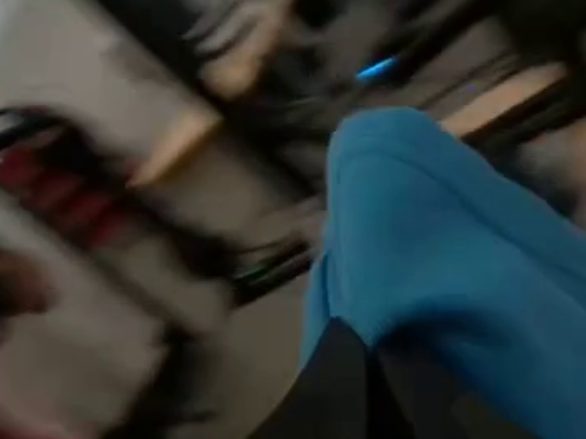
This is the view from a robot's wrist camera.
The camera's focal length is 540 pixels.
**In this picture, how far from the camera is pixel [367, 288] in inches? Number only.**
4.0

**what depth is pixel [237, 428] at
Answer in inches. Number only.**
82.8

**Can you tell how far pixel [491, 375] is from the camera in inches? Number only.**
3.8

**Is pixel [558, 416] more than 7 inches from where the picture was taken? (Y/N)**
N

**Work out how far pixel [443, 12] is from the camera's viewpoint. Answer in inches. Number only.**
38.6

